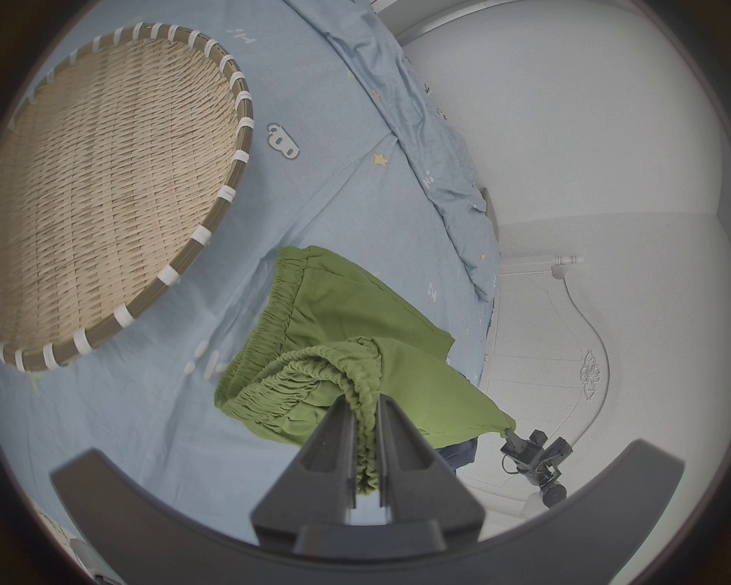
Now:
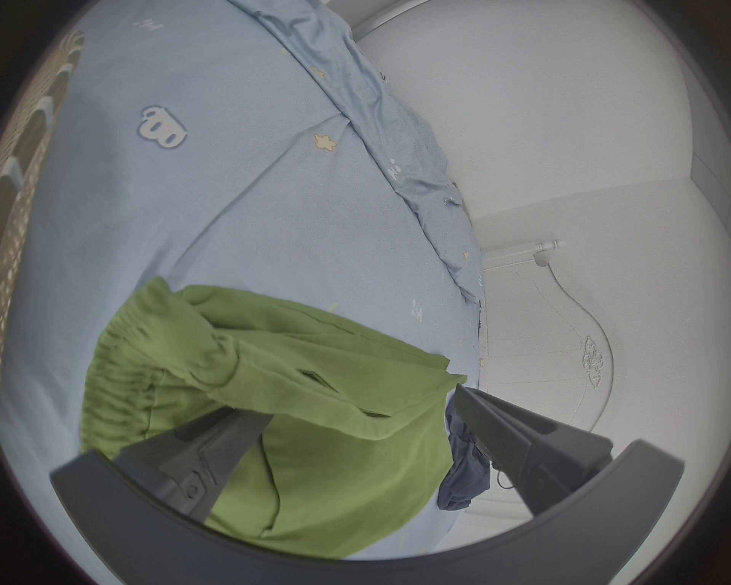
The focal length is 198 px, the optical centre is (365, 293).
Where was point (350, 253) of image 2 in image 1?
[391, 241]
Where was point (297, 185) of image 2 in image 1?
[363, 192]
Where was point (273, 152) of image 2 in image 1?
[350, 168]
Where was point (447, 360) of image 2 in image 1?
[452, 339]
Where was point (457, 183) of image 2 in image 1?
[487, 191]
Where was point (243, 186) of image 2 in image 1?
[334, 190]
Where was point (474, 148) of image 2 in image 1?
[507, 158]
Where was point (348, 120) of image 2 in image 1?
[397, 138]
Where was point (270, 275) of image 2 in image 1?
[346, 246]
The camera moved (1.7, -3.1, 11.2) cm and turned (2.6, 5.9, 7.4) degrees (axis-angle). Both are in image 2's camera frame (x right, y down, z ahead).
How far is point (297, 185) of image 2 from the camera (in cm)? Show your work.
Match in image 1: (363, 192)
Lens distortion: too large to triangulate
Depth ≈ 18.2 cm
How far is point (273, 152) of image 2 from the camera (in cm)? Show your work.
Match in image 1: (350, 168)
Lens distortion: too large to triangulate
Depth ≈ 16.2 cm
